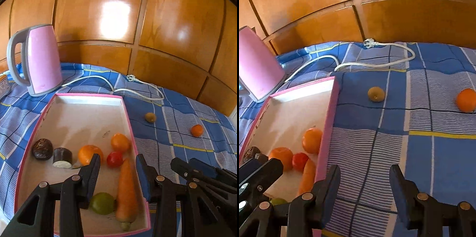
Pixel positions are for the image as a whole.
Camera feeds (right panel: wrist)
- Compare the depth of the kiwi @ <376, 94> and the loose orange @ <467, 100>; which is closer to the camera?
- The loose orange.
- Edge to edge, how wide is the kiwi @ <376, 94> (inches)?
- 1.2 inches.
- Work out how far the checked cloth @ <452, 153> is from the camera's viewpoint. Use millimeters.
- 164 millimeters.
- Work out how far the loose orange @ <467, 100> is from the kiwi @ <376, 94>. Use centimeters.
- 14.8 centimeters.
